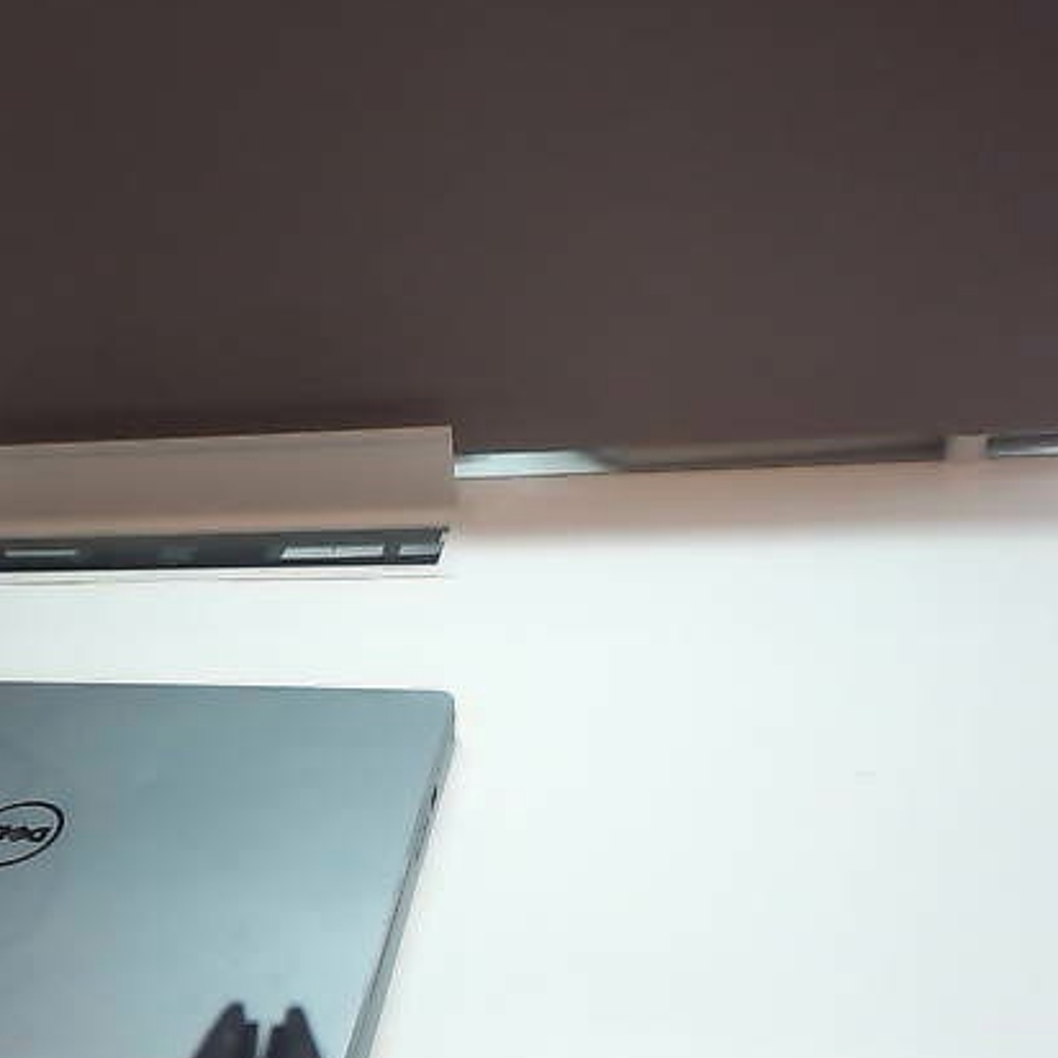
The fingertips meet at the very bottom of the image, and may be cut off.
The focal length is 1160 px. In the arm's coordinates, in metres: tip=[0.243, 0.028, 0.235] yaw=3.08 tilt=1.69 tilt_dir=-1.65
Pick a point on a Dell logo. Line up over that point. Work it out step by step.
Dell logo: pixel (11, 835)
Where the gripper would land: below the image
Gap right in the image ≈ -0.163 m
Gap up in the image ≈ 0.313 m
Image right, in the arm's axes = (cos(yaw), sin(yaw)) = (cos(3.08), sin(3.08)) = (-0.998, 0.062)
Image up, in the arm's axes = (-sin(yaw), cos(yaw)) = (-0.062, -0.998)
Move = gap right · image right + gap up · image up = -0.163 · (-0.998, 0.062) + 0.313 · (-0.062, -0.998) = (0.143, -0.322) m
New position = tip + move = (0.243, 0.028) + (0.143, -0.322) = (0.386, -0.294) m
Distance to move = √(0.143² + (-0.322)²) = 0.352 m
Lined up already (within 0.02 m)? 0.352 ≥ 0.02, so no
